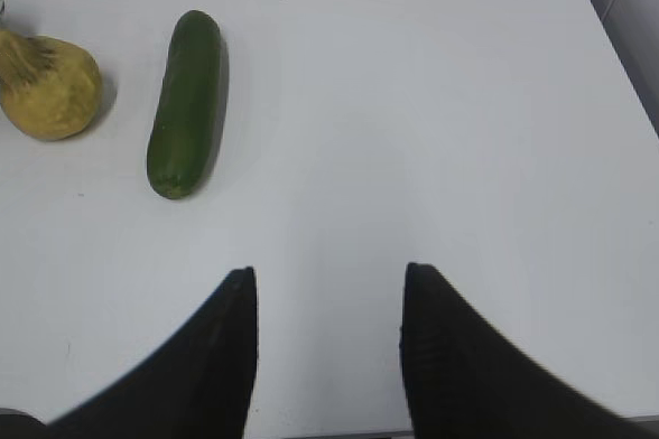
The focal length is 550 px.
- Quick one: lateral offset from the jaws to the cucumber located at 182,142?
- left: 9.7 cm
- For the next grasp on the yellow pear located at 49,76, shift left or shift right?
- left
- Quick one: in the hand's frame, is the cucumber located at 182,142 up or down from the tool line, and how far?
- down: 5.4 cm
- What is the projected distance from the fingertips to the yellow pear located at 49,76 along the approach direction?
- ~28.9 cm
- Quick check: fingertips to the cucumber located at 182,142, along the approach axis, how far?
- ~26.1 cm
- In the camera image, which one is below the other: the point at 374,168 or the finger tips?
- the finger tips
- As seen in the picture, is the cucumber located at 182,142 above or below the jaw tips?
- above
